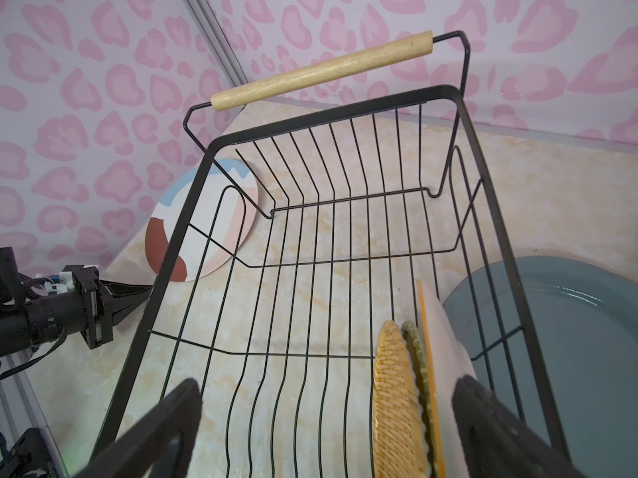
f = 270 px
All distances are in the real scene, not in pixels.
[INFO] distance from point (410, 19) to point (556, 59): 0.20 m.
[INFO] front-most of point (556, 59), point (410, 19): Point (556, 59).
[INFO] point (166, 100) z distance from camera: 0.62 m.
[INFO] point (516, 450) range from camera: 0.06 m.
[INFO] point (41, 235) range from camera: 0.53 m.
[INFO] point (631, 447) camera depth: 0.21 m.
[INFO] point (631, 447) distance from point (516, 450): 0.29 m.
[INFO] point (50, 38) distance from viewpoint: 0.46 m.
